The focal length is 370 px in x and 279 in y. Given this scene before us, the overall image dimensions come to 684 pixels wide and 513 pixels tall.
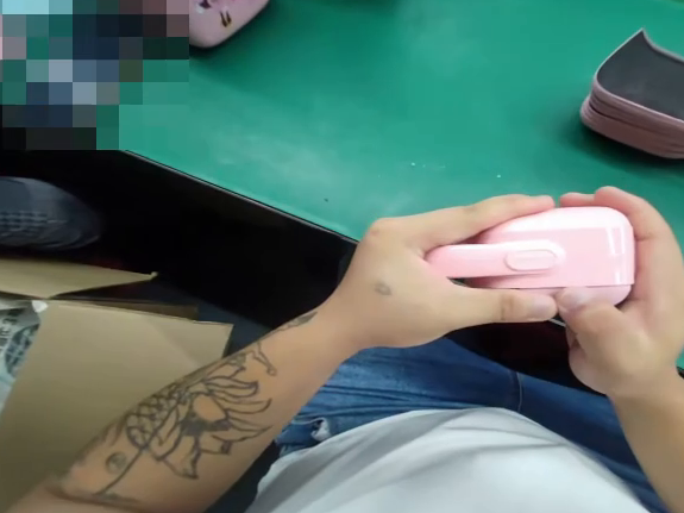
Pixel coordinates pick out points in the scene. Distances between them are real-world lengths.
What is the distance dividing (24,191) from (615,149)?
780 millimetres

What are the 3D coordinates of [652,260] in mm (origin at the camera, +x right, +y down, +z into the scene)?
(162, 2, 168)

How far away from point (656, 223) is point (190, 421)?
303 millimetres

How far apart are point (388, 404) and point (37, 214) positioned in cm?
61.8

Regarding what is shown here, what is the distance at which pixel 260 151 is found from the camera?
0.36 metres

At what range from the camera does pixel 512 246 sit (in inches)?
6.93

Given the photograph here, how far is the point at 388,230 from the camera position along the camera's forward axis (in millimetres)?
191

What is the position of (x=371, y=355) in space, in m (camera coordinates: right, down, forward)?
(0.034, 0.144, 0.400)

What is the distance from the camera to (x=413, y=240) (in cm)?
18.8

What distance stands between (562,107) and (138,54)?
1.279ft

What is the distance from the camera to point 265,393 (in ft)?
0.74

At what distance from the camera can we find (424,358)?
39.1 cm

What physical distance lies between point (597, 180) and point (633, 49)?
0.12m

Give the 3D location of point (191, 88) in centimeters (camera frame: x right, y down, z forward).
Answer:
(-12.9, -19.9, 39.4)

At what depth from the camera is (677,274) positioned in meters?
0.16

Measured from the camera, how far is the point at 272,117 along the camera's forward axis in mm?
367

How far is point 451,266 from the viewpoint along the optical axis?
0.19 meters

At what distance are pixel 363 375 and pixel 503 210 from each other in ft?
0.97
